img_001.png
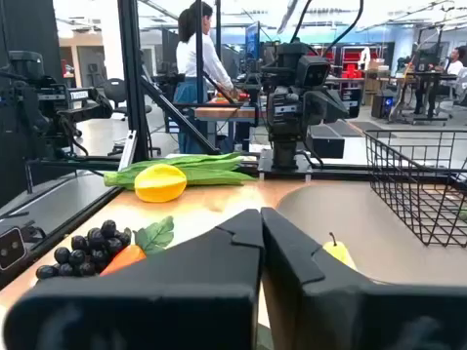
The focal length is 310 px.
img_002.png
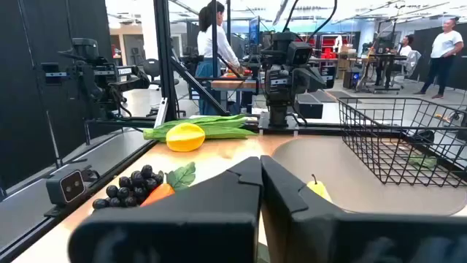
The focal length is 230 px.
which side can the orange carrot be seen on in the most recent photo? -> left
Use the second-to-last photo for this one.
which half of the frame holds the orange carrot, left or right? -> left
